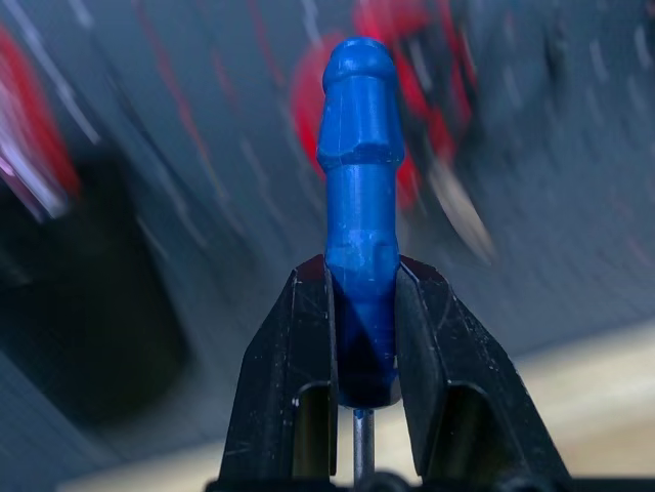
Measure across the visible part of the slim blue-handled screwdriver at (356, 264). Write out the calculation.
Physical size ≈ 9.2 cm
Edge pixels: (351, 407), (365, 38)
Apparent size = √((365 − 351)² + (407 − 38)²) = 369 px
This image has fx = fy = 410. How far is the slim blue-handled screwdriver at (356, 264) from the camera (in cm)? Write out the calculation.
Depth = focal length × physical size ÷ apparent size = 410 × 9.2 ÷ 369 = 10.2 cm
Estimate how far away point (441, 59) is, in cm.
20.7
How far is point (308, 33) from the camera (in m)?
0.191
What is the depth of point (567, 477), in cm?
5.4
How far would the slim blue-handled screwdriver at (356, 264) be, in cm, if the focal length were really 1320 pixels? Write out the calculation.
Depth = focal length × physical size ÷ apparent size = 1320 × 9.2 ÷ 369 = 32.9 cm
